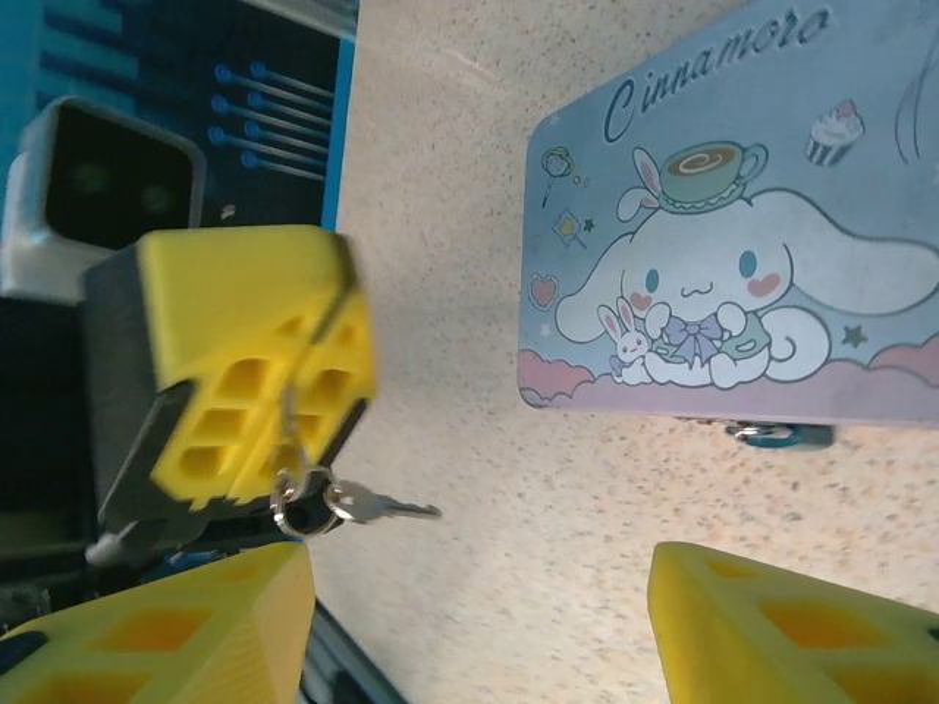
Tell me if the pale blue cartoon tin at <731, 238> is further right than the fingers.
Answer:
Yes
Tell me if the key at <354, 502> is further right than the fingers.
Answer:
No
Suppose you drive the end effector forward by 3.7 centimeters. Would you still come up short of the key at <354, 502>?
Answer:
Yes
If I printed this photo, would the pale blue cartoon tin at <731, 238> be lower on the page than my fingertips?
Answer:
No
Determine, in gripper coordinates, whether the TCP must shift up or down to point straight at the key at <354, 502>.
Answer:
Down
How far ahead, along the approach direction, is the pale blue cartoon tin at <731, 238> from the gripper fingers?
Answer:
About 105 millimeters
